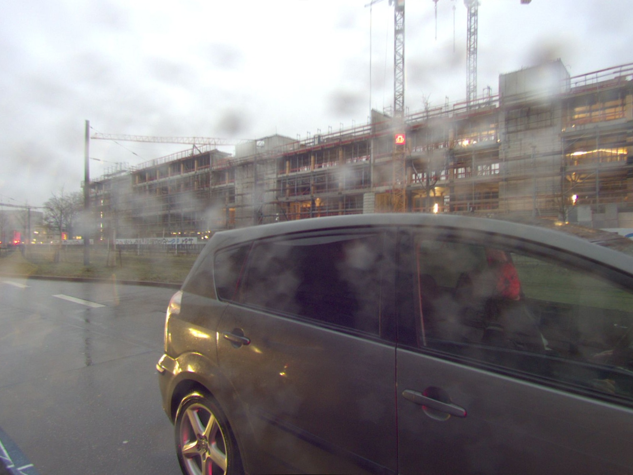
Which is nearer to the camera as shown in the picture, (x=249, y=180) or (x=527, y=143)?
(x=527, y=143)

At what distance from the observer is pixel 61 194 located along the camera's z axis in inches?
1173

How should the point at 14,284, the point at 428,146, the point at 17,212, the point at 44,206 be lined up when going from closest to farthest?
the point at 428,146, the point at 14,284, the point at 44,206, the point at 17,212

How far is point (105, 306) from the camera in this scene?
8795 mm

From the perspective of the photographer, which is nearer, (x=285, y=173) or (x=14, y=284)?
(x=14, y=284)

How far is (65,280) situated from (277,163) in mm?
53432

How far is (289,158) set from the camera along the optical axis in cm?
6367

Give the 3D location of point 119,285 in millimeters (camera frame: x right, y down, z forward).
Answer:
(-6675, 1572, 13182)

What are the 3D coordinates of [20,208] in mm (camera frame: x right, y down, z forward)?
(-27679, -2690, 36216)

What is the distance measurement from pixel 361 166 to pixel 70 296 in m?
46.6

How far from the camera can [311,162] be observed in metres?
60.6

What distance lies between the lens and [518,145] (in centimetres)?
4187

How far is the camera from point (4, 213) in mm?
42914

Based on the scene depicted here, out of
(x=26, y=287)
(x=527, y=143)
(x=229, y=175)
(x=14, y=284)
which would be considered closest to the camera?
(x=26, y=287)

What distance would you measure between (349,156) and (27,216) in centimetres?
4410

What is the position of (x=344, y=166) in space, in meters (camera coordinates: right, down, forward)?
(4.02, -9.83, 56.50)

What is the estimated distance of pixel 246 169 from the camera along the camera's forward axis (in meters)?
70.8

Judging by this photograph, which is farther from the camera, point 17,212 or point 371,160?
point 371,160

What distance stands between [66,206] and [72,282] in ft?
63.7

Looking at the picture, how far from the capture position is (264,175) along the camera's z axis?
68.0 m

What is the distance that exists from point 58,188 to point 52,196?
771 millimetres

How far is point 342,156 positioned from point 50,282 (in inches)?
1836

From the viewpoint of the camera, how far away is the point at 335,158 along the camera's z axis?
6426cm
